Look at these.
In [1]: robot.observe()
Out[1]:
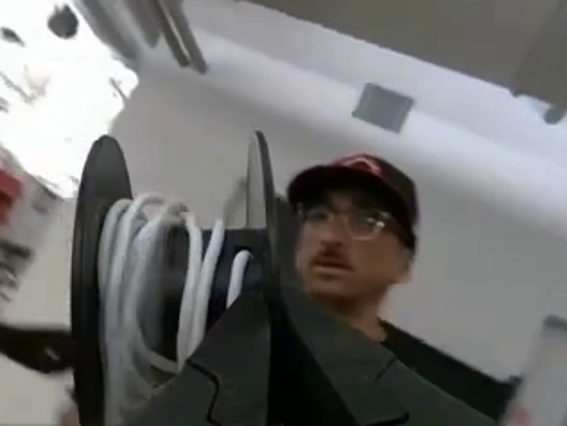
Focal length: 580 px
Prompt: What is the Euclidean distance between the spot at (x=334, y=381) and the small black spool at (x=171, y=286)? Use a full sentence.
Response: Measured point to point, the spot at (x=334, y=381) and the small black spool at (x=171, y=286) are 5.2 centimeters apart.

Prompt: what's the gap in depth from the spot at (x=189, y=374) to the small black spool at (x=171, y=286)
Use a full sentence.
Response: The small black spool at (x=171, y=286) is farther from the camera than the spot at (x=189, y=374) by 4.3 centimeters.

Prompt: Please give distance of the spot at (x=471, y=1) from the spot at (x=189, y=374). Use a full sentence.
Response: The direct distance between the spot at (x=471, y=1) and the spot at (x=189, y=374) works out to 323.6 centimeters.

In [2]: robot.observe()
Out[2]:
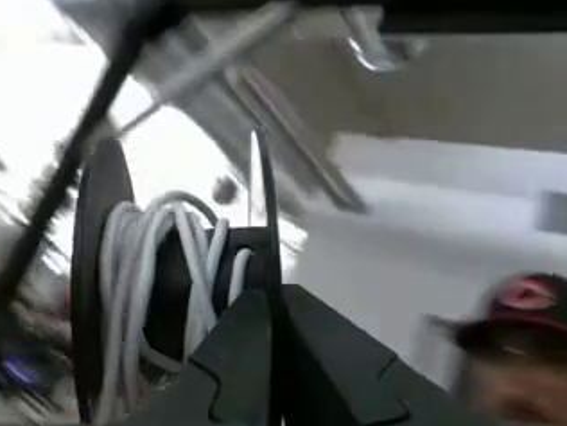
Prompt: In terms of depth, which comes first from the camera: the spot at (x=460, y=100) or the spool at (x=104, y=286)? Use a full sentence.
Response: Checking the spot at (x=460, y=100) against the spool at (x=104, y=286), the one with less depth is the spool at (x=104, y=286).

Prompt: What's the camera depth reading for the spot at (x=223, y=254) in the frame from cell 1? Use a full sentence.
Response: The spot at (x=223, y=254) in the frame from cell 1 appears at a camera distance of 11.4 centimeters.

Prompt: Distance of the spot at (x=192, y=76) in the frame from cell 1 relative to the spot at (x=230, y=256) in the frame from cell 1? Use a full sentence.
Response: The vector from the spot at (x=230, y=256) in the frame from cell 1 to the spot at (x=192, y=76) in the frame from cell 1 has a length of 380.6 centimeters.

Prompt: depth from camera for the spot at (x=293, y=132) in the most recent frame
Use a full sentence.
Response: The spot at (x=293, y=132) in the most recent frame is at a depth of 329.3 centimeters.

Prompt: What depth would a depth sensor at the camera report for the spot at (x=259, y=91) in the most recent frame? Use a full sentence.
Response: The camera is separated from the spot at (x=259, y=91) in the most recent frame by 295.6 centimeters.

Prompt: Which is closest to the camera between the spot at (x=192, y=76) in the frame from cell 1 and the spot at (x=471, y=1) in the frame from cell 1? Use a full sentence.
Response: The spot at (x=192, y=76) in the frame from cell 1 and the spot at (x=471, y=1) in the frame from cell 1 differ in depth, and the closer of them is the spot at (x=471, y=1) in the frame from cell 1.

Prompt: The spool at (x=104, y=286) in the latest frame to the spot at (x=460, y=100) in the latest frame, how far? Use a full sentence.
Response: The spot at (x=460, y=100) in the latest frame lies at a distance from the spool at (x=104, y=286) in the latest frame of about 351.3 centimeters.

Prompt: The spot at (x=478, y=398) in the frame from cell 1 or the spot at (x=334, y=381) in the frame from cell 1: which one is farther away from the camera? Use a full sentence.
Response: Ranking the spot at (x=478, y=398) in the frame from cell 1 and the spot at (x=334, y=381) in the frame from cell 1 by depth, the farther comes out as the spot at (x=478, y=398) in the frame from cell 1.

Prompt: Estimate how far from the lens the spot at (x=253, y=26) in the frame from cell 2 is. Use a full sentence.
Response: Measured from the camera, the spot at (x=253, y=26) in the frame from cell 2 is 62.0 centimeters away.

